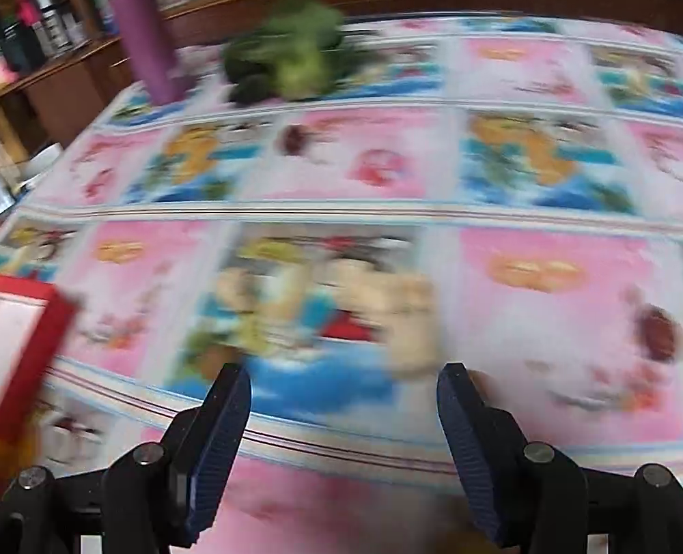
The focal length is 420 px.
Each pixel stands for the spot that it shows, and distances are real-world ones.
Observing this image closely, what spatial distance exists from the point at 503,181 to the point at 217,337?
203mm

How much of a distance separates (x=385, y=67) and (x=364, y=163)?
7.01 inches

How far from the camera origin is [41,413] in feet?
0.677

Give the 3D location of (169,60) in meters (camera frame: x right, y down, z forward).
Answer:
(-0.213, -0.265, 0.437)

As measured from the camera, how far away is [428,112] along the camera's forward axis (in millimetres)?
329

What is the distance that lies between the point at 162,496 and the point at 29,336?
222mm

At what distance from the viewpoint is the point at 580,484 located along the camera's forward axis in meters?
0.065

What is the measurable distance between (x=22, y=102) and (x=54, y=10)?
1.865ft

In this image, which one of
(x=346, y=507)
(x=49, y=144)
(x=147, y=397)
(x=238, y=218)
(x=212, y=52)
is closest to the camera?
(x=346, y=507)

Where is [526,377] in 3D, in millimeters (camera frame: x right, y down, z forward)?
(85, 47, 176)

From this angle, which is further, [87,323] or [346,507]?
[87,323]

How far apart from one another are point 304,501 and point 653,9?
141.5cm

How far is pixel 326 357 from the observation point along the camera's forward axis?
0.667 ft

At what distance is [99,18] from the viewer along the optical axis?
3.704 feet

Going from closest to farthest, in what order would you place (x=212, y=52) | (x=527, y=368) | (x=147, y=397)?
1. (x=527, y=368)
2. (x=147, y=397)
3. (x=212, y=52)

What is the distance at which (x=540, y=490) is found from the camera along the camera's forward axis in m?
0.065

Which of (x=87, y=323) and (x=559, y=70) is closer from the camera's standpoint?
(x=87, y=323)

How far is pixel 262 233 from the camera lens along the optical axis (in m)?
0.269

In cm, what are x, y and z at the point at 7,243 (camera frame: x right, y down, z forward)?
(-34.0, -3.0, 32.8)

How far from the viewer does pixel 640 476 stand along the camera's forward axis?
6.4cm

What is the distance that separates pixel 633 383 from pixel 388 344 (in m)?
0.123

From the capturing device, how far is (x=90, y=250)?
300 millimetres
